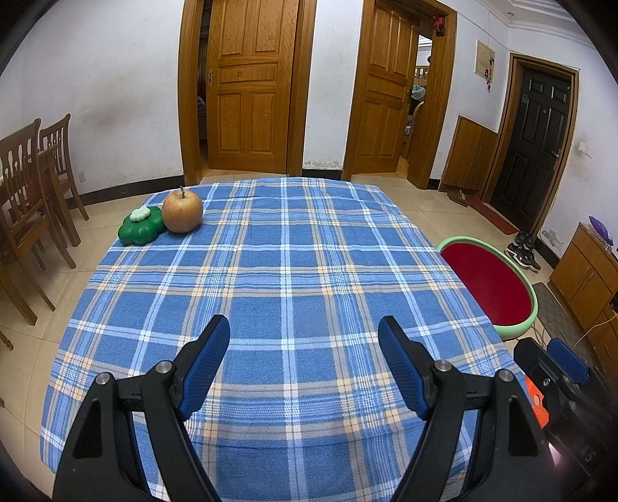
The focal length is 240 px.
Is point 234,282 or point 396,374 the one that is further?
point 234,282

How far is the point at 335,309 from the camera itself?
251 millimetres

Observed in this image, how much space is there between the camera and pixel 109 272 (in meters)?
0.252

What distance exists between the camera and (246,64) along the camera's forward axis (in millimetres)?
1461

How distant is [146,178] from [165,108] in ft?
2.024

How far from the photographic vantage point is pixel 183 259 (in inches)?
11.52

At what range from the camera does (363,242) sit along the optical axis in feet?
1.169

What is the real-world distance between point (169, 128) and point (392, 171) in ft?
7.550

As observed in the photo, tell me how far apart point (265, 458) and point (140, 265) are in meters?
0.284

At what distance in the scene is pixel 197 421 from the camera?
141 mm

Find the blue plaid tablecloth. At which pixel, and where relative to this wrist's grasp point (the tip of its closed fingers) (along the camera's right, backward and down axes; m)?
(286, 278), offset (-0.024, -0.153, -0.007)

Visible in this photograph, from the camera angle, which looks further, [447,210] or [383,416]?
[447,210]

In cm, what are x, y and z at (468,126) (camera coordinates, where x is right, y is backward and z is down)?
(165.8, -173.3, -131.6)

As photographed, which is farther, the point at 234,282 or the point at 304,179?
the point at 304,179

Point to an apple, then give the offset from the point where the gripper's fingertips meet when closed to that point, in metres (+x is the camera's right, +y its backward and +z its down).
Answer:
[182,211], offset (-0.180, -0.180, -0.099)

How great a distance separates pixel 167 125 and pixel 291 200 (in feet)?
5.384

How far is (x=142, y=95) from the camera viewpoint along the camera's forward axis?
3.764 ft

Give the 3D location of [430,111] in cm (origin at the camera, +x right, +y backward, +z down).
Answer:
(120.6, -176.8, -140.7)

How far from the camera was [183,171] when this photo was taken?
165.7 cm
